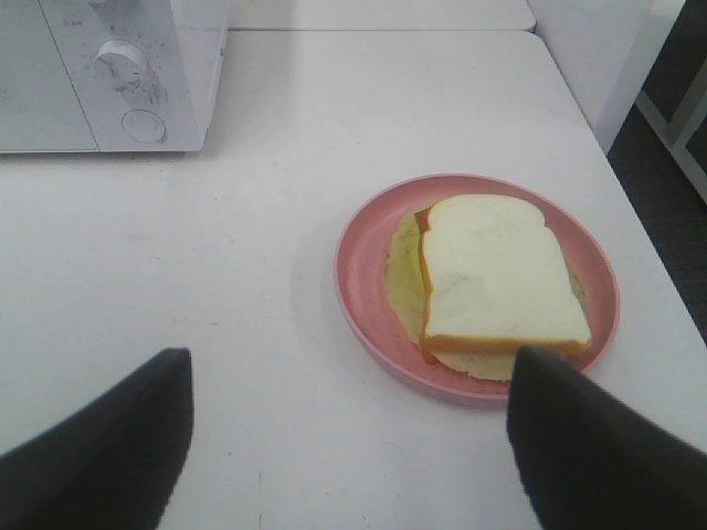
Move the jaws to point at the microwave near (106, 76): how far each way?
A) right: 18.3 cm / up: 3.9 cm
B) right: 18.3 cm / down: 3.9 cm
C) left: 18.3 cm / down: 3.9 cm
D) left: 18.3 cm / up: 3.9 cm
D
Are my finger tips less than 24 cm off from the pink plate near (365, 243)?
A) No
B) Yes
A
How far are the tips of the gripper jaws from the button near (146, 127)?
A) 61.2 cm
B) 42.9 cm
B
